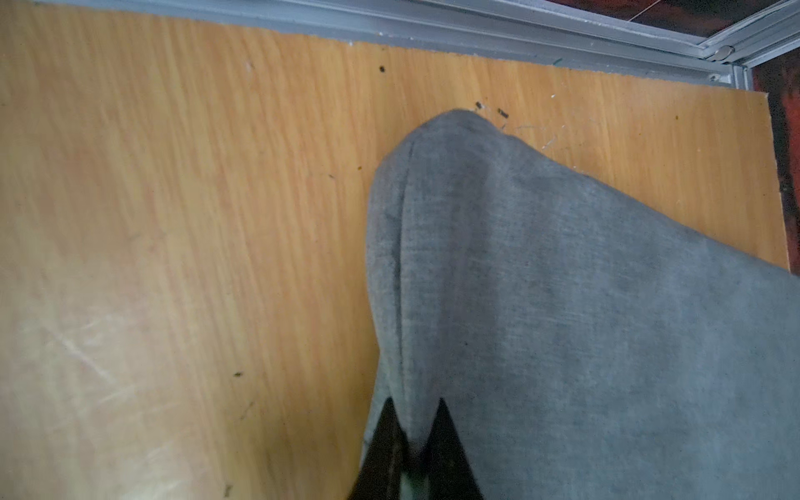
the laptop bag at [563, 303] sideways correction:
72 mm to the right
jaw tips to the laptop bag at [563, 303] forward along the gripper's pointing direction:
41 mm
